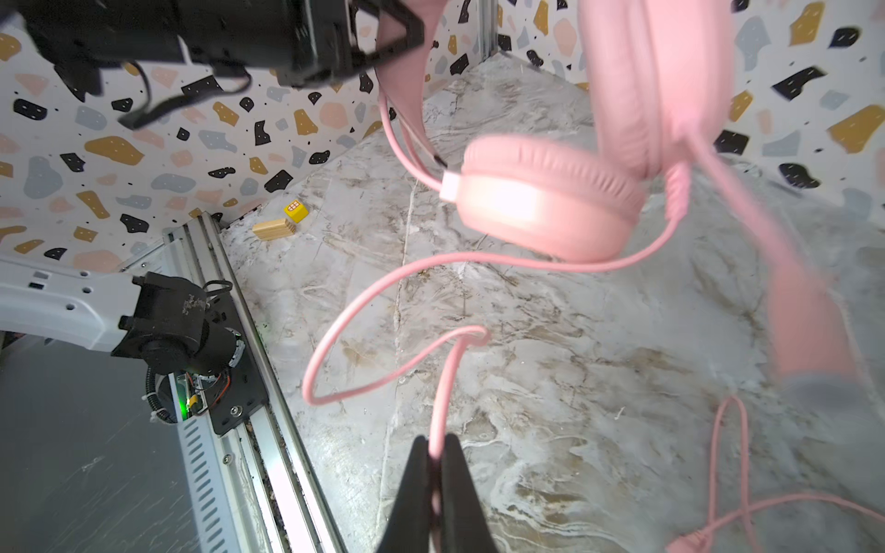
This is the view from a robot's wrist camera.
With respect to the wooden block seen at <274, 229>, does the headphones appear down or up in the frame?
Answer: Up.
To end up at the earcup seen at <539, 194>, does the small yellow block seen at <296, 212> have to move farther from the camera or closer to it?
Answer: Closer.
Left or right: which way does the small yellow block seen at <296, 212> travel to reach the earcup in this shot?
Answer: Right.
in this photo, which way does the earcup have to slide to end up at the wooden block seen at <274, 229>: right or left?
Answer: Left.
